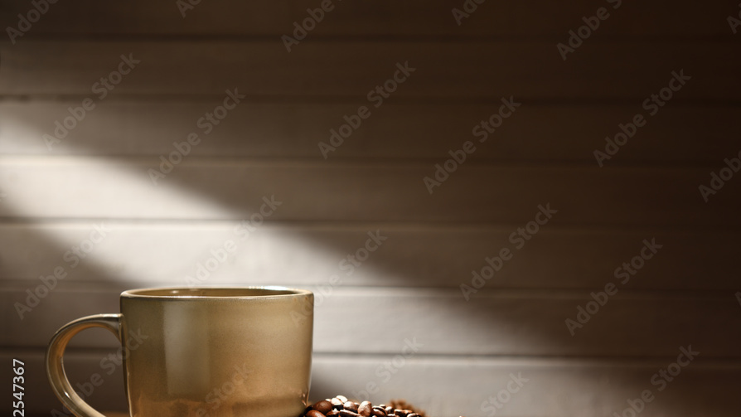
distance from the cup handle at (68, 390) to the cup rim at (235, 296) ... 9.4 cm.
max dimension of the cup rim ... 9.9 cm.
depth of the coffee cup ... 38.2 cm.
